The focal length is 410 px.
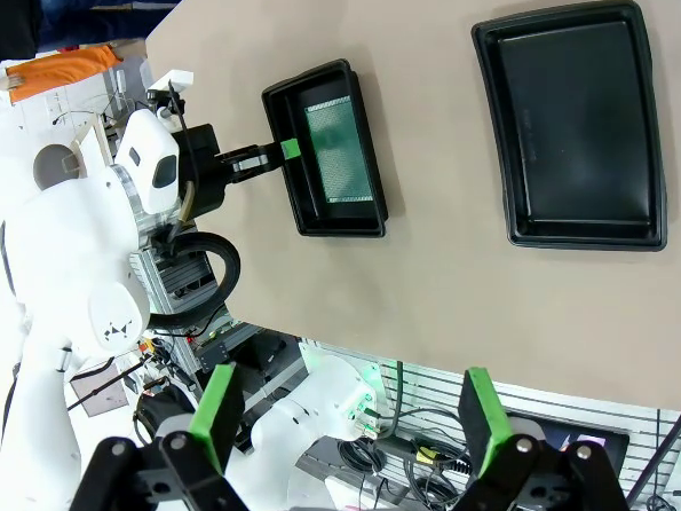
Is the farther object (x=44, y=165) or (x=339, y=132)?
(x=44, y=165)

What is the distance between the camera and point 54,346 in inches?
12.20

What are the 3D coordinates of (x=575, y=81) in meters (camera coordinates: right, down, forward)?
(0.187, -0.140, 0.269)

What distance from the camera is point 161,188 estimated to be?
12.91 inches

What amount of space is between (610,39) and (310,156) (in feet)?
1.173

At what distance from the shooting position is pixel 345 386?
0.817 meters

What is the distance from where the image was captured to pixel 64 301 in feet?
0.962

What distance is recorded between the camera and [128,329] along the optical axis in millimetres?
325

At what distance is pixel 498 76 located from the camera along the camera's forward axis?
0.971ft

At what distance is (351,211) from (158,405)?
5.411 ft

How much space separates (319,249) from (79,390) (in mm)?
2451

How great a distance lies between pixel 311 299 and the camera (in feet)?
2.021

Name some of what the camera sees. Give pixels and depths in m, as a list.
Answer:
- circuit board [340, 148]: 0.460 m

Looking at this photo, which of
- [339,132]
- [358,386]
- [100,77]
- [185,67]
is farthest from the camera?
[100,77]

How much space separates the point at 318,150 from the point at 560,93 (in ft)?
0.943

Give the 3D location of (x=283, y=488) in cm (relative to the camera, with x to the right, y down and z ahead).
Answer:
(-10.6, 42.6, 66.1)

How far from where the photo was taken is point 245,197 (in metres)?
0.620

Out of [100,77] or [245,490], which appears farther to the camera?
[100,77]
